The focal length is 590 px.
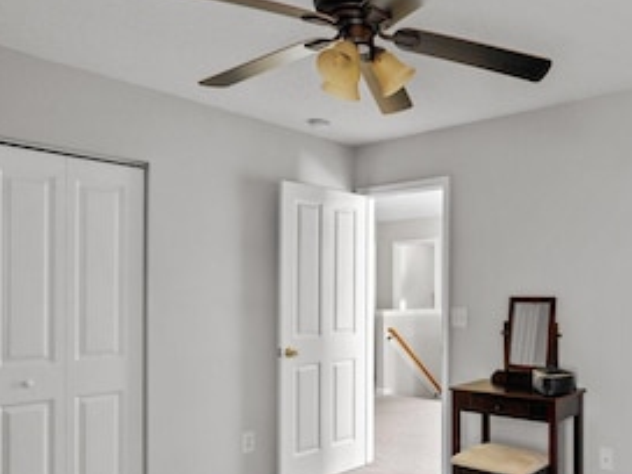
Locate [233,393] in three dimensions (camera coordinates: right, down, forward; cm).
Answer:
(-47, 100, 388)

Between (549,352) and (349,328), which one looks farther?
(349,328)

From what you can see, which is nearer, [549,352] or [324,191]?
[549,352]

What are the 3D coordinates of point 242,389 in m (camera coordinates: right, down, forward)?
(-0.42, 0.98, 3.92)

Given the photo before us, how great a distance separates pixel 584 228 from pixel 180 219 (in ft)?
7.67

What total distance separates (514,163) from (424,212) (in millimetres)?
4020

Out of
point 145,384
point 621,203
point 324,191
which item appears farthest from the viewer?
point 324,191

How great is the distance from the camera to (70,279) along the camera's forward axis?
3404 millimetres

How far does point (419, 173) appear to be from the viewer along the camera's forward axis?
4.15 metres

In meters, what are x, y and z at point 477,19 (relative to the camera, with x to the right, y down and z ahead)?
(0.68, -0.88, 2.43)

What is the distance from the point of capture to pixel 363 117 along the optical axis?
3.88 metres

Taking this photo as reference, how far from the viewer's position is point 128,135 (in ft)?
11.9

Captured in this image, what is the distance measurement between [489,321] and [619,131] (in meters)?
1.40

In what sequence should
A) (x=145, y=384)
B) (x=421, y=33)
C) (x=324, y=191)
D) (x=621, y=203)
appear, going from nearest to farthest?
(x=421, y=33) → (x=621, y=203) → (x=145, y=384) → (x=324, y=191)

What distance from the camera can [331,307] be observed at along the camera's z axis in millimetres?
4240

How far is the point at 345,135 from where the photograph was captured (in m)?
4.39

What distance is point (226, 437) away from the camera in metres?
3.81

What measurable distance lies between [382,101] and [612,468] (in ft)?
7.59

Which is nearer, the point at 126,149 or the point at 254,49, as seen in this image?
the point at 254,49

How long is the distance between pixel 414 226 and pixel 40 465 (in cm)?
535

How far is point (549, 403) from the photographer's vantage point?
2.81m

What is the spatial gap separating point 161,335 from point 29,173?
1.03 meters

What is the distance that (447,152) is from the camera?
13.0ft
